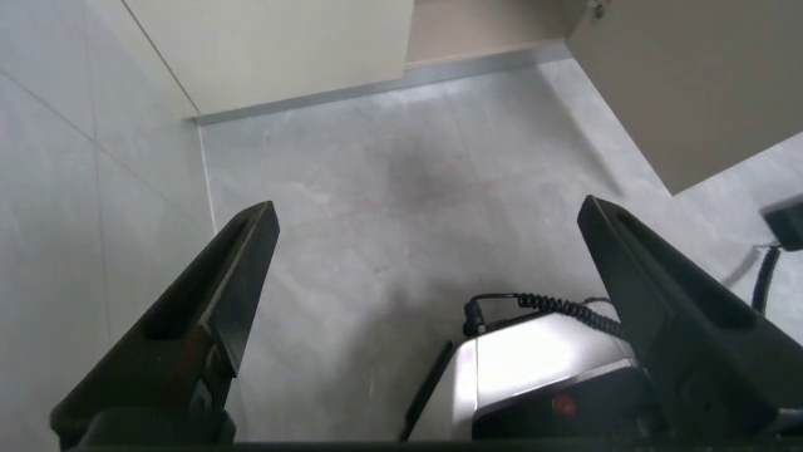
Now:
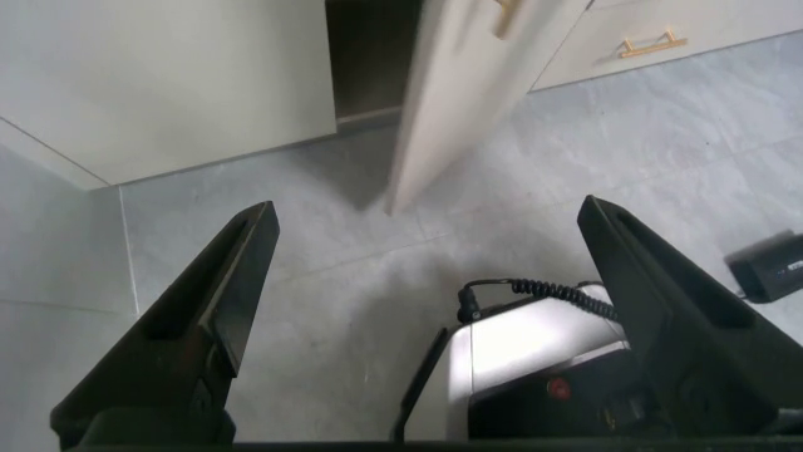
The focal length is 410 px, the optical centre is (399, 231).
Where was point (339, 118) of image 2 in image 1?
[408, 62]
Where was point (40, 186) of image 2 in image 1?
[151, 102]
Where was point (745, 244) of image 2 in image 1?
[781, 198]
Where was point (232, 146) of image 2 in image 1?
[313, 81]
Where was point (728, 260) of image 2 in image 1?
[763, 211]
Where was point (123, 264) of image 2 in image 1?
[204, 192]
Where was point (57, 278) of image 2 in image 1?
[165, 181]
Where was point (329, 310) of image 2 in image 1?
[391, 242]
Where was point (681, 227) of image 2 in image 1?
[717, 181]
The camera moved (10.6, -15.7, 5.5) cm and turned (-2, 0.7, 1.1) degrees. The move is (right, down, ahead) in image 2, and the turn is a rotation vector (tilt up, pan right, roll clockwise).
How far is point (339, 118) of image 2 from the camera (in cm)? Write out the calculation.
Match in image 1: (408, 62)
Lens distortion: small
Corrected for the turn = (408, 62) rotated by (2, -0.7, -1.1) degrees = (400, 45)
Disparity in y = 45 − 118 = -73 px
Pixels from centre = 45 − 231 = -186 px
Depth = (focal length × move down − pixels from centre × move ahead) / disparity = (410 × (-15.7) − (-186) × 5.5) / (-73) = (-6437 − (-1023)) / (-73) = -5414 / (-73) = 74.2 cm
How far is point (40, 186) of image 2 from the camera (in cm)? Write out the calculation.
Match in image 1: (151, 102)
Lens distortion: small
Corrected for the turn = (151, 102) rotated by (2, -0.7, -1.1) degrees = (139, 90)
Disparity in x = 139 − 40 = 99 px
Pixels from centre = 139 − 399 = -260 px
Depth = (focal length × move right − pixels from centre × move ahead) / disparity = (410 × 10.6 − (-260) × 5.5) / 99 = (4346 − (-1430)) / 99 = 5776 / 99 = 58.3 cm
